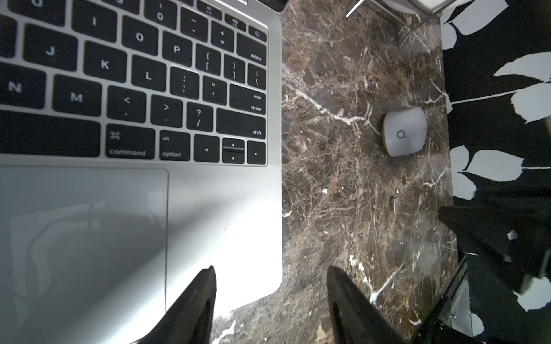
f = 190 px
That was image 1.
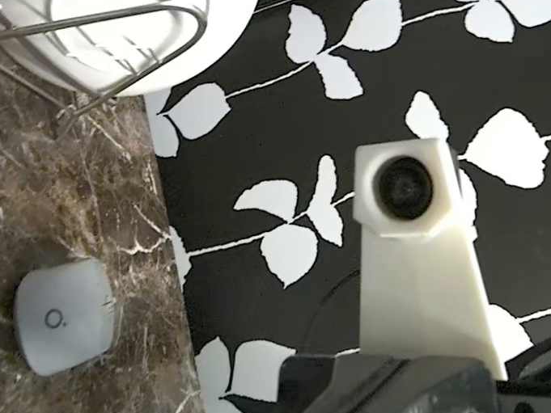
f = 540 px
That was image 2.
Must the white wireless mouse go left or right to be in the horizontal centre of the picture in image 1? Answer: Left.
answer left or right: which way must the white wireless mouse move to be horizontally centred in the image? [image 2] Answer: Right.
